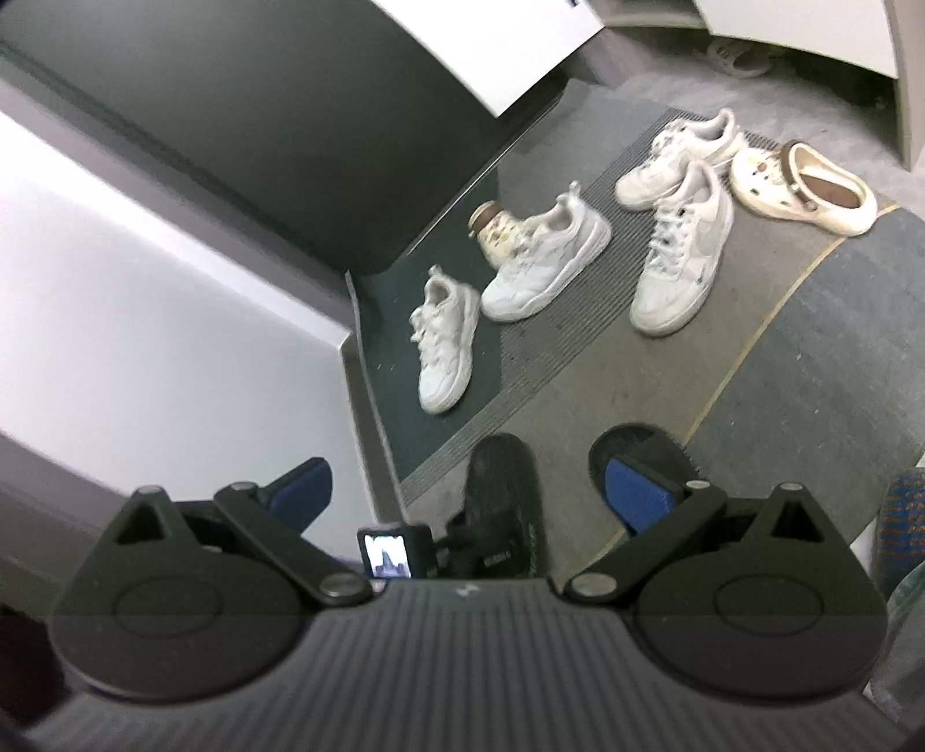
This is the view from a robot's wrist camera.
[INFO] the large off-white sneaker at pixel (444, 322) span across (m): 0.121
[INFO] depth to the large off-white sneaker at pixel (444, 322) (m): 0.829
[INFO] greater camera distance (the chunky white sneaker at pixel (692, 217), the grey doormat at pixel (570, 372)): grey doormat
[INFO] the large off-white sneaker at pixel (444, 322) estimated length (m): 0.276
